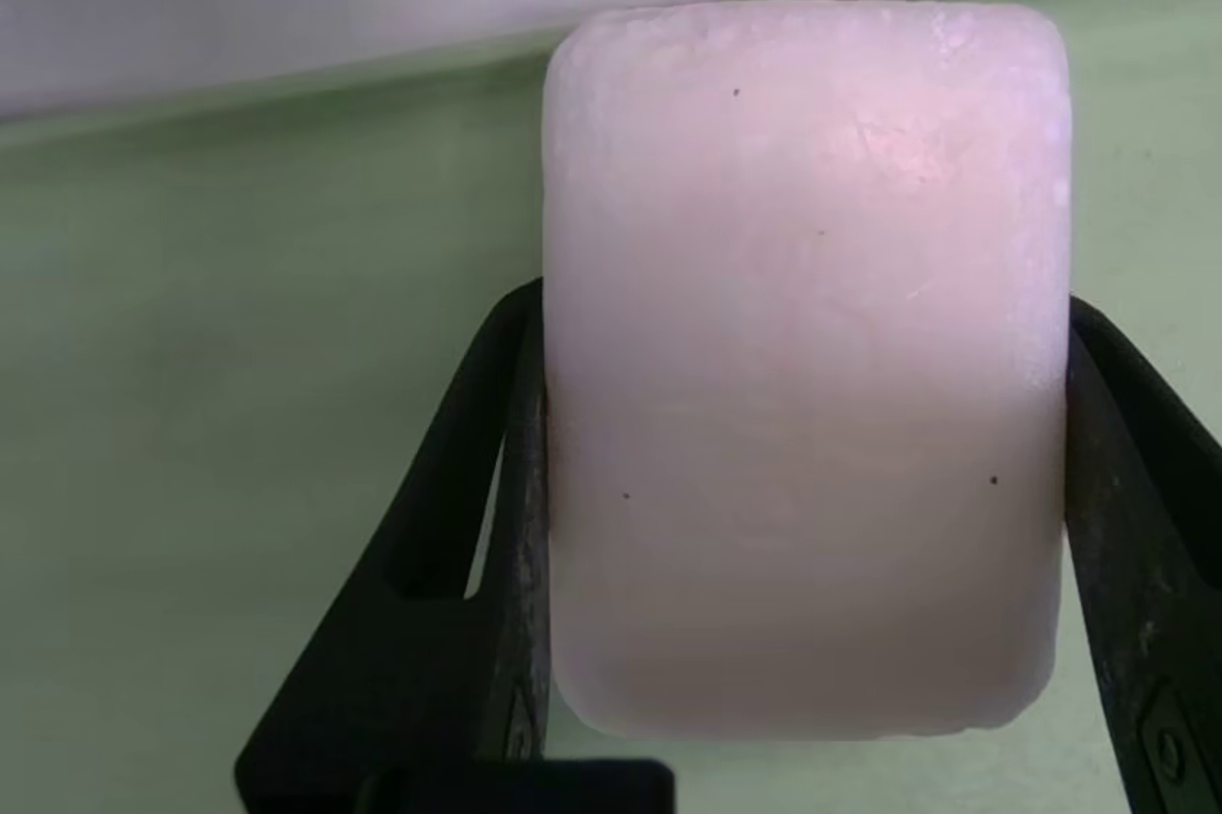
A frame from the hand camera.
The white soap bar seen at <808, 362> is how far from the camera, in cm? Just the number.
11.3
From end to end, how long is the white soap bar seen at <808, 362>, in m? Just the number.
0.092
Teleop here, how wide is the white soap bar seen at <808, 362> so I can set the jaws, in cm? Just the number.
6.4
